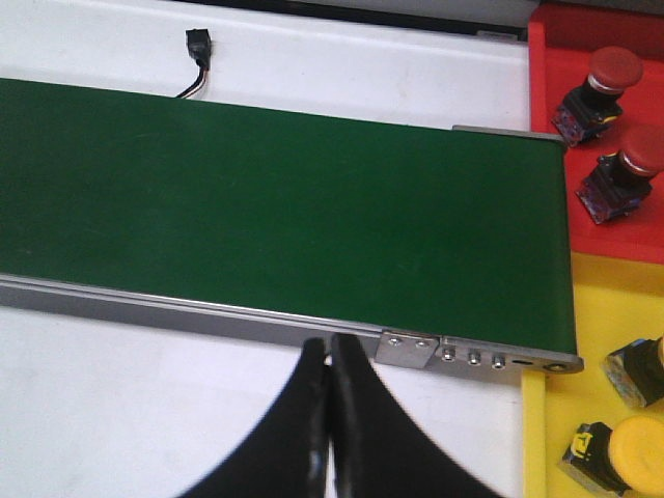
hand-cam up/down offset from the gripper axis to the yellow button at (639, 457): 12.1 centimetres down
the red tray at (624, 234) camera depth: 39.2 centimetres
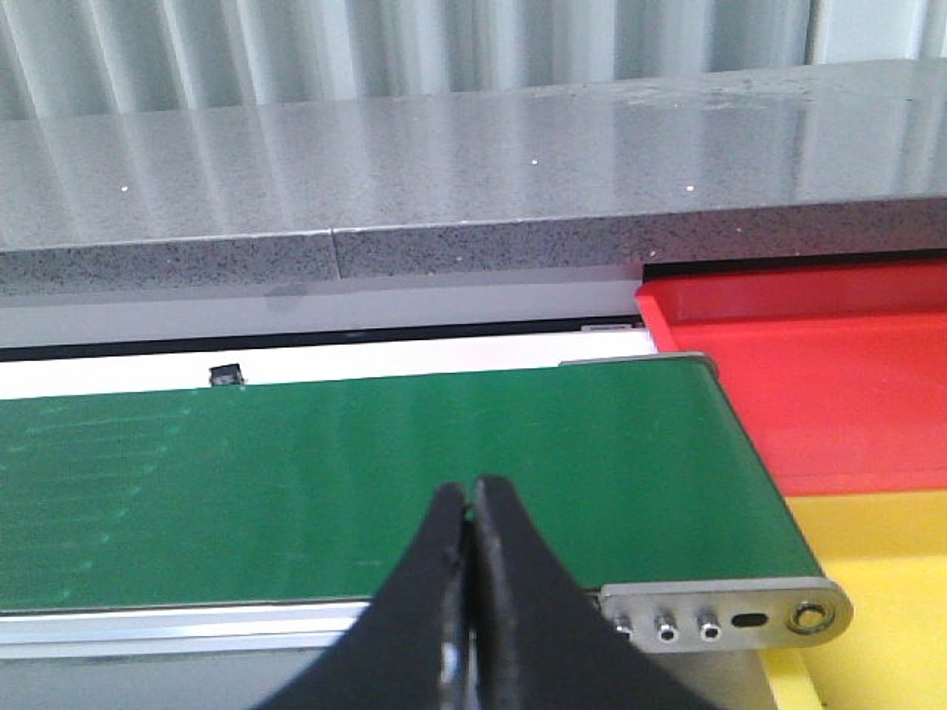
hand-cam up/down offset from the gripper axis to the yellow tray at (888, 555): 13.6 centimetres down
the red tray at (829, 377) camera depth: 47.1 centimetres
